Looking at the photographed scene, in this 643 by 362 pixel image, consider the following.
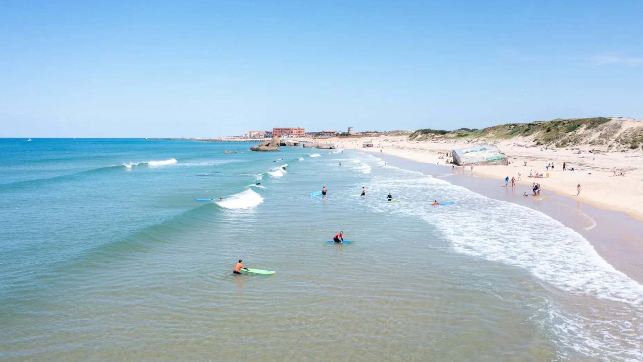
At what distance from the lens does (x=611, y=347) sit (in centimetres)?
919

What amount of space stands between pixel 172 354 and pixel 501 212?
68.9 feet

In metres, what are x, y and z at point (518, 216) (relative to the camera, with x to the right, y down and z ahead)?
(11.20, 2.03, 23.19)

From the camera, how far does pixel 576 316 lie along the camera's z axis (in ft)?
35.2

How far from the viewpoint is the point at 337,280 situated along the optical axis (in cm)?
1353

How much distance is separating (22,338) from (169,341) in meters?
3.73

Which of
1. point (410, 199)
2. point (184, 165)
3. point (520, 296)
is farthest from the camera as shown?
point (184, 165)

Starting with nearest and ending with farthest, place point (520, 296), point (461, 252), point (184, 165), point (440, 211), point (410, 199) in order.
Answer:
point (520, 296) → point (461, 252) → point (440, 211) → point (410, 199) → point (184, 165)

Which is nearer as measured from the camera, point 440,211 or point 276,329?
point 276,329

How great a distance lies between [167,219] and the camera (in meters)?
22.6

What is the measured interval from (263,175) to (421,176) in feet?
59.2

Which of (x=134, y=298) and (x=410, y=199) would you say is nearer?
(x=134, y=298)

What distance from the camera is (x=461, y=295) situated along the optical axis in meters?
12.1

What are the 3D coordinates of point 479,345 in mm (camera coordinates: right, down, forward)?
(3620, 3763, 9321)

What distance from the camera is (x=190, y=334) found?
10.0 m

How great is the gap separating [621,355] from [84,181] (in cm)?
4594

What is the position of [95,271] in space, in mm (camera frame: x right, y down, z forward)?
(-8085, 3241, 14540)

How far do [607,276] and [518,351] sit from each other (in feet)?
21.6

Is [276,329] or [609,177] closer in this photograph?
[276,329]

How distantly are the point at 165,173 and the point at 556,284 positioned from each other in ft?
162

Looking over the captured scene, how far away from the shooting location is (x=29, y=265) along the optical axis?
15.1 meters

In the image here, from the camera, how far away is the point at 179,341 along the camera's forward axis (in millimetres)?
9657

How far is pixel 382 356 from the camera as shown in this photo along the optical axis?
895 centimetres
